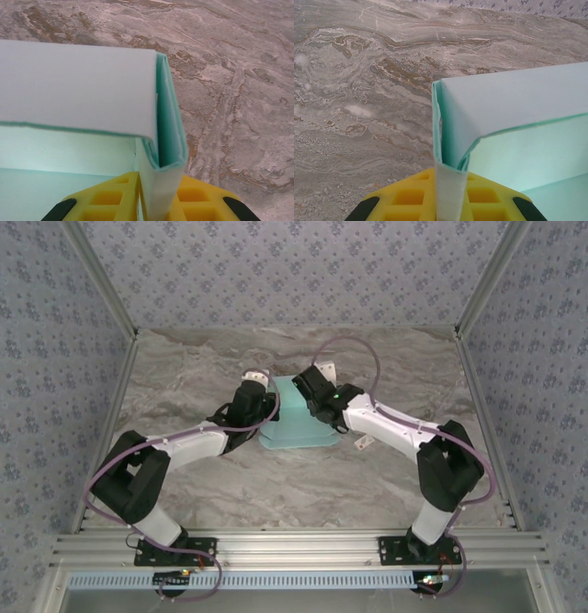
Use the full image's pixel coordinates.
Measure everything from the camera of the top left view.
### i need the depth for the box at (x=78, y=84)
Around 7.4 centimeters.

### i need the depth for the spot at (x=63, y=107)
Around 6.6 centimeters.

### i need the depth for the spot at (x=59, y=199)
Around 15.4 centimeters.

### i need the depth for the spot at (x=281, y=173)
Around 24.9 centimeters.

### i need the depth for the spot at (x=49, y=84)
Around 7.4 centimeters.

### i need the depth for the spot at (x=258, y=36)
Around 31.7 centimeters.

